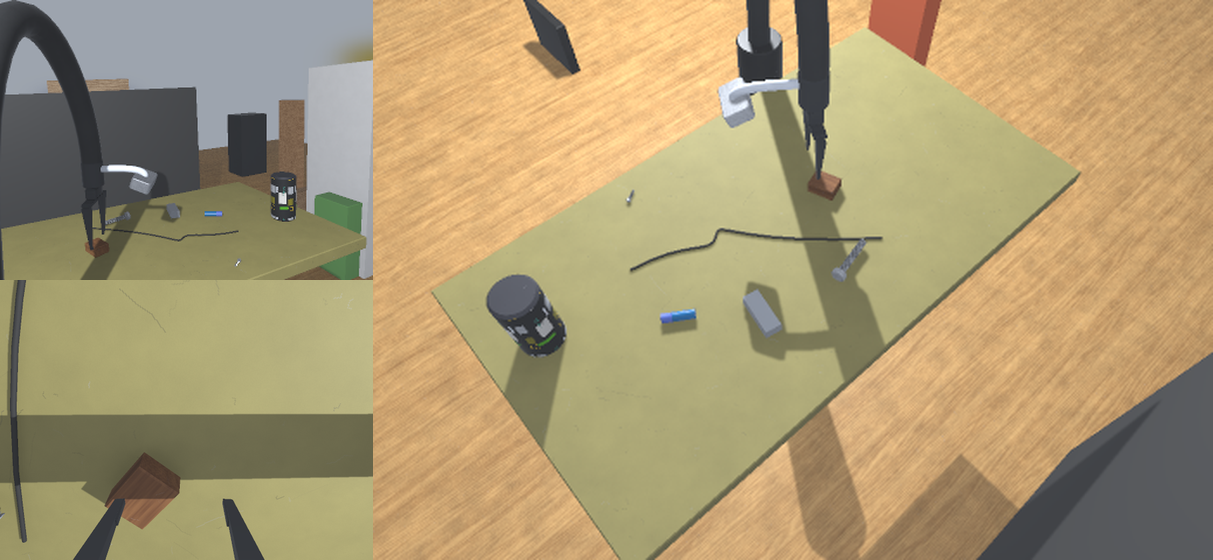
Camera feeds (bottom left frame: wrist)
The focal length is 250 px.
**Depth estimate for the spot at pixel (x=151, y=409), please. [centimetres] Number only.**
17.8

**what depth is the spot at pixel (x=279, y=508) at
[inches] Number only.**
8.3

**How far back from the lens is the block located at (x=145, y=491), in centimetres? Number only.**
17.9

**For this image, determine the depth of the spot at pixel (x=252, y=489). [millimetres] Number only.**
203

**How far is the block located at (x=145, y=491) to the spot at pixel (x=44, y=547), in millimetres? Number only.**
138

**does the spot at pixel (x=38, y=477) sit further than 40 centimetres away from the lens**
nope

